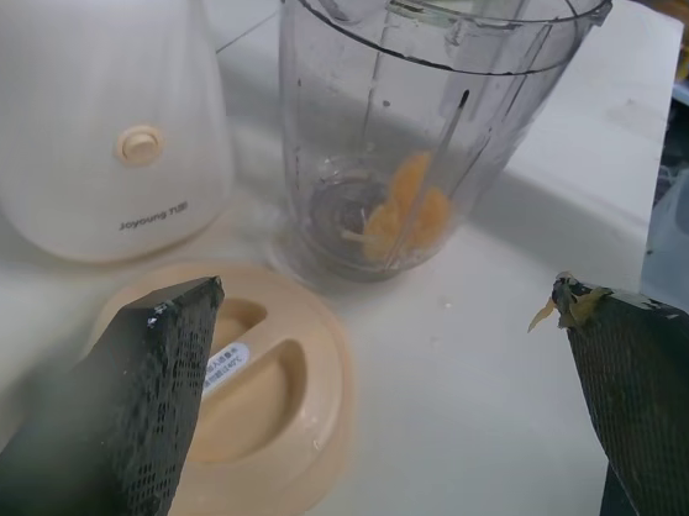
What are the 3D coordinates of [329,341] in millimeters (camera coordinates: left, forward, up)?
(8, 246, -42)

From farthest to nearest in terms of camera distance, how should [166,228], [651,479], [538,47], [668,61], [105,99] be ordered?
[668,61], [166,228], [105,99], [538,47], [651,479]

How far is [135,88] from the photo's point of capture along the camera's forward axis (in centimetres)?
21.2

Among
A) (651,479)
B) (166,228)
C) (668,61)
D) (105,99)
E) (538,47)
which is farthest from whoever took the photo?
(668,61)

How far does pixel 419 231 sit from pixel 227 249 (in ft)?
0.394

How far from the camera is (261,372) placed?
23.0cm

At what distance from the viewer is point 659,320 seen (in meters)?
0.070

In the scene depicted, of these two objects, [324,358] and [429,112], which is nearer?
[429,112]

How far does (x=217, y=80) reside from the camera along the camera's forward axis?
0.823 ft

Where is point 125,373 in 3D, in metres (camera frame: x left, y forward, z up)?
(0.027, 0.060, -0.014)

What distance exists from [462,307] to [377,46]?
182 millimetres

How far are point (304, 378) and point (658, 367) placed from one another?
0.174 metres

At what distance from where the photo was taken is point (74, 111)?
20.8 cm

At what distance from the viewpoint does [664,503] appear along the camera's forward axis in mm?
67

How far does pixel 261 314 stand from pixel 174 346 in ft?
0.575

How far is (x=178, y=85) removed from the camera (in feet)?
0.734

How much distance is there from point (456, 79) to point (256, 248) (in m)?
0.176

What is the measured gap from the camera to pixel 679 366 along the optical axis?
0.064 metres

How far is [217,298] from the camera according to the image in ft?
0.325

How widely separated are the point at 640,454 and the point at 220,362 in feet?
0.599

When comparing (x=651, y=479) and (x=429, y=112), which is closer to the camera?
(x=651, y=479)

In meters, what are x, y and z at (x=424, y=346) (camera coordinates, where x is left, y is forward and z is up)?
(-0.045, 0.276, -0.050)

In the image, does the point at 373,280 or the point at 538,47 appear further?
the point at 373,280
